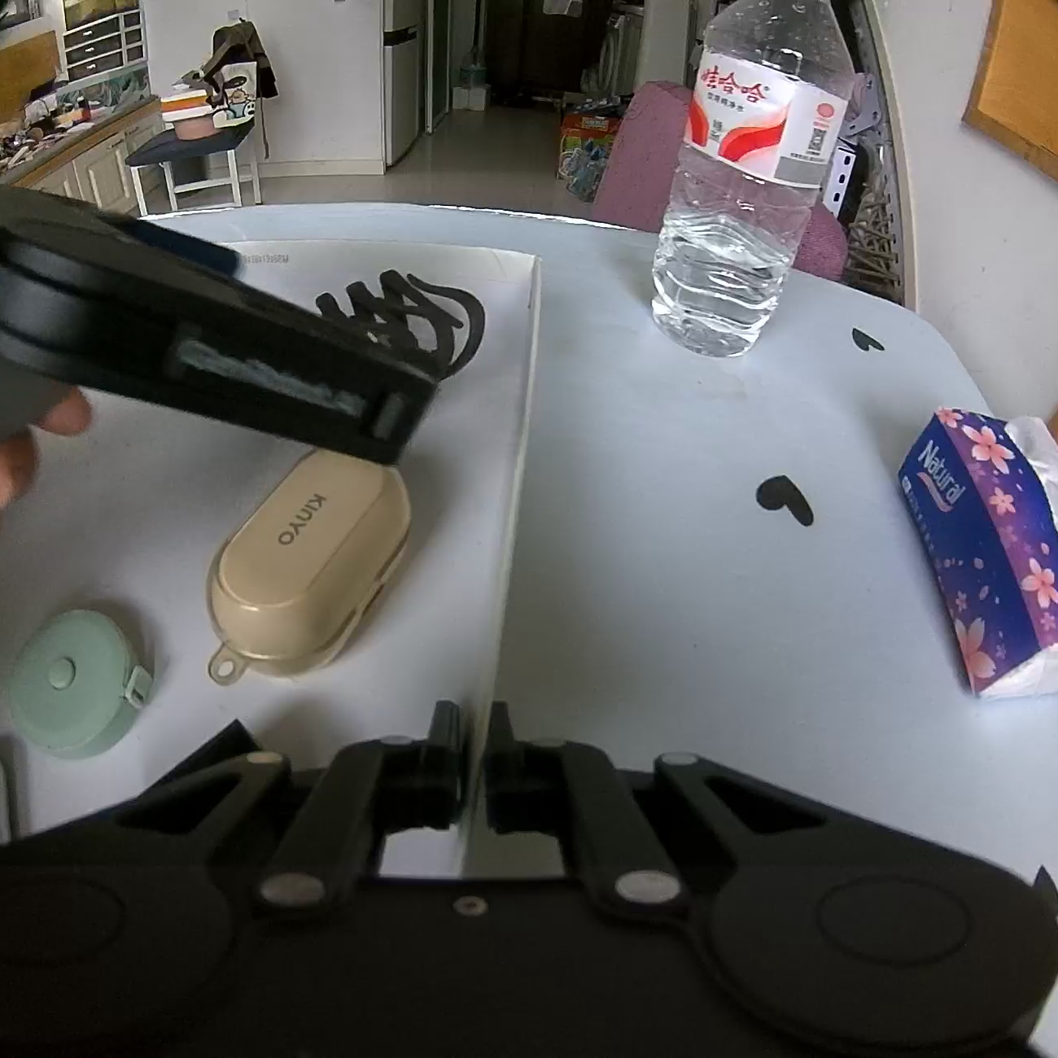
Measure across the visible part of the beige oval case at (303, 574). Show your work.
Actual size ≈ 4.3 cm
Opposite edges: (238, 530), (363, 614)
Apparent size = √((363 - 238)² + (614 - 530)²) = 151 px
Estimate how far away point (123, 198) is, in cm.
191.6
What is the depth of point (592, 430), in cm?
24.8
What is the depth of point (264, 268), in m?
0.254
